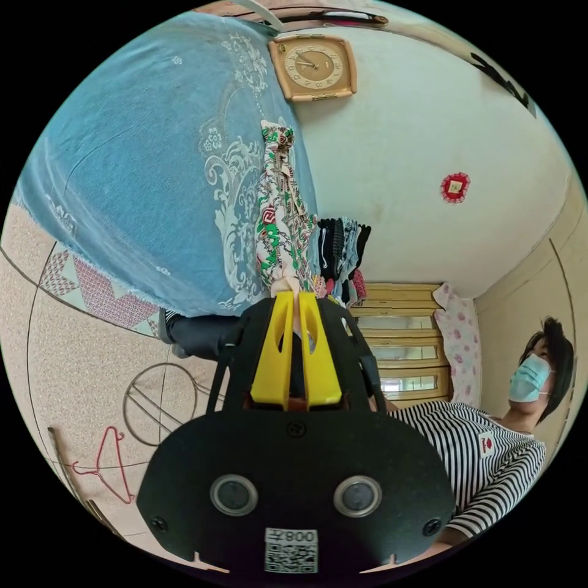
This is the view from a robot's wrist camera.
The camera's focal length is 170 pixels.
> Please report the distance between the lens and the surface at (x=389, y=380). Report lengths in m.
I'd estimate 1.67 m.
> Which is more close to camera, the surface at (x=370, y=273) or the surface at (x=149, y=309)?
The surface at (x=149, y=309) is nearer.
> Work out how far the surface at (x=397, y=368) is from the camera's viewpoint. Report lengths in m.
1.69 m or so.
